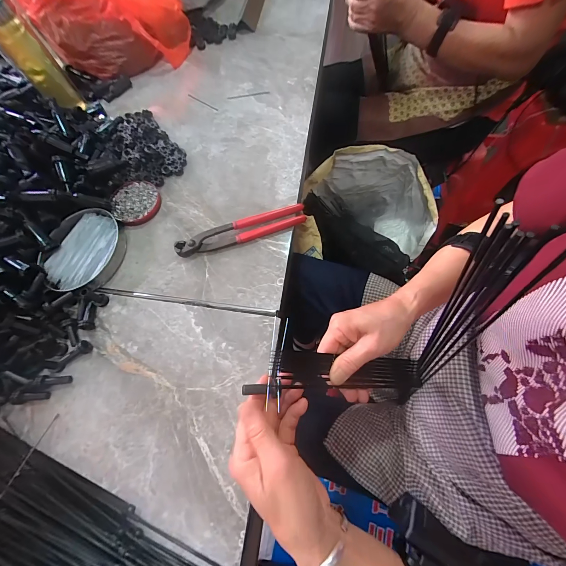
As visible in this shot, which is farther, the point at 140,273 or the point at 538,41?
the point at 538,41

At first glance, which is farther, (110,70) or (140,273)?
(110,70)

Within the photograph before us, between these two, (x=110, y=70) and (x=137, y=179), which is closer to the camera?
(x=137, y=179)

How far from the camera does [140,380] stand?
346 millimetres

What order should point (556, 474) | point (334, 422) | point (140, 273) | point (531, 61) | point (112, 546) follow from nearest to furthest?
point (556, 474) < point (112, 546) < point (140, 273) < point (334, 422) < point (531, 61)

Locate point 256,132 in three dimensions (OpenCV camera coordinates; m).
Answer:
(-0.048, -0.281, 0.502)

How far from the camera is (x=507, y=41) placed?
471 millimetres

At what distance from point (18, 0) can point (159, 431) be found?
0.842 metres

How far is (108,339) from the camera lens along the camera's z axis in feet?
1.213

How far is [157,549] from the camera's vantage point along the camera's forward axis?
0.276m

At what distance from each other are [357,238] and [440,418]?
372mm

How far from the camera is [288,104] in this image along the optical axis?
522 mm

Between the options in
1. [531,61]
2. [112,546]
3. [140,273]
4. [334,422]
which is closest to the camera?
[112,546]

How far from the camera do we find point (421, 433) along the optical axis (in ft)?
1.355

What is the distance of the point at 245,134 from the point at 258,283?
0.302 meters

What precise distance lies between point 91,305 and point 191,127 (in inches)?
14.51

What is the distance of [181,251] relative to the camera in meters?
0.397

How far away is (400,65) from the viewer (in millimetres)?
729

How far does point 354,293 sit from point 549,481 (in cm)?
36.0

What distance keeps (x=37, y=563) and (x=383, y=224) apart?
0.856 metres

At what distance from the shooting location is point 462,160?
0.786 m

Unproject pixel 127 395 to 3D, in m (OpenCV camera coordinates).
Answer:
(-0.195, 0.142, 0.340)

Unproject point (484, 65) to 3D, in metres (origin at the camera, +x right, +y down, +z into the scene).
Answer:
(0.383, -0.414, 0.513)
